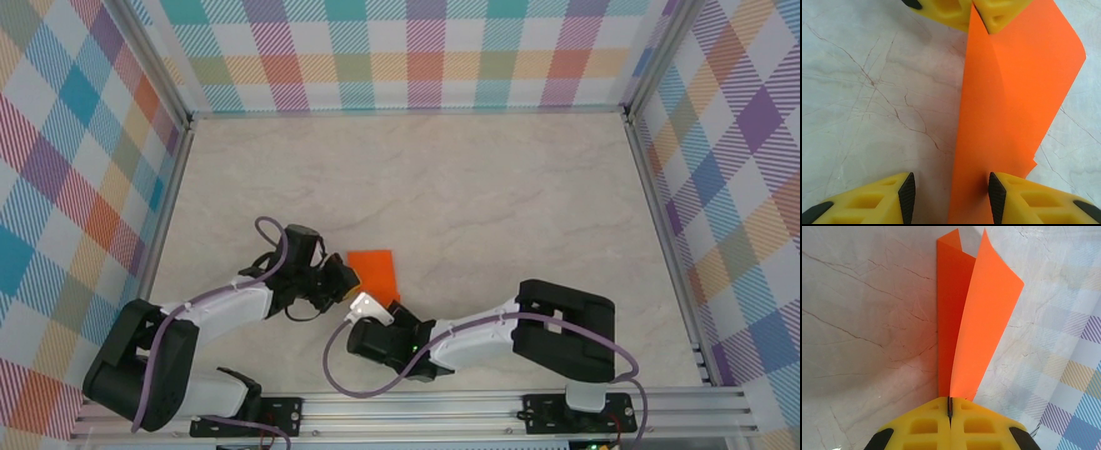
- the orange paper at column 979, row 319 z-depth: 15 centimeters
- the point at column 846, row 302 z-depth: 8 centimeters
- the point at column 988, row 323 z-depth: 16 centimeters
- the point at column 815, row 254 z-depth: 7 centimeters
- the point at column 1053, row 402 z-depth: 66 centimeters
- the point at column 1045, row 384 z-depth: 47 centimeters
